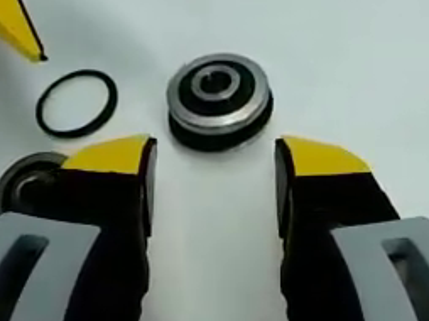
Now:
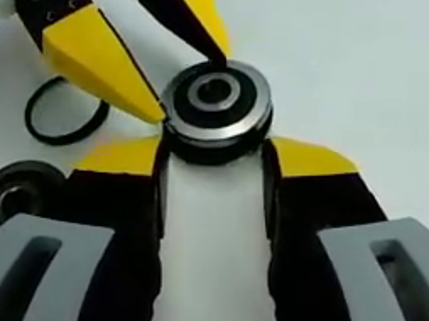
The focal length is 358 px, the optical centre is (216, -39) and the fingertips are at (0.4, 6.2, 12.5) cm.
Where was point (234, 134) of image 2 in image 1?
[234, 122]
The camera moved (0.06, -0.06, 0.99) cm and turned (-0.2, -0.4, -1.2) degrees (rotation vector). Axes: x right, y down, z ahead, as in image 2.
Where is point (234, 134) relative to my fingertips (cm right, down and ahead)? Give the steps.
Match in image 1: (234, 122)
Lens distortion: too large to triangulate
Estimated depth ≈ 11.2 cm
Right of the camera ≈ 0.6 cm
Down from the camera ≈ 5.9 cm
From the fingertips = (right, down, depth) - fingertips = (0.6, 5.9, 11.2) - (0.4, 6.2, 12.5) = (0.2, -0.3, -1.3) cm
Between the fingers? yes
